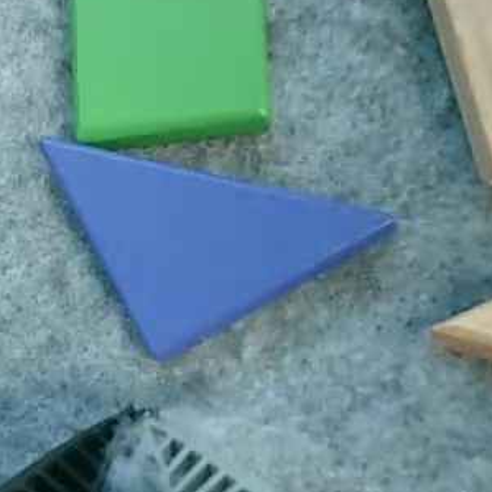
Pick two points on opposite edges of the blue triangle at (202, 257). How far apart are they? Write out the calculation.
Actual size ≈ 3.1 cm
Edges: (181, 352), (220, 177)
Apparent size = sqrt((220 - 181)^2 + (352 - 177)^2) = 179 px
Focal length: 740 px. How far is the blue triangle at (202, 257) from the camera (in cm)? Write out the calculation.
Depth = focal length * actual size / apparent size = 740 * 3.1 / 179 = 12.8 cm
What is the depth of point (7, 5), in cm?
14.7
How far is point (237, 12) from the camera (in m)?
0.129
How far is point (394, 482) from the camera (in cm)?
12.5
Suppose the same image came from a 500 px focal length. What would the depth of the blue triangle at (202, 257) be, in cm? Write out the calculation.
Depth = focal length * actual size / apparent size = 500 * 3.1 / 179 = 8.7 cm
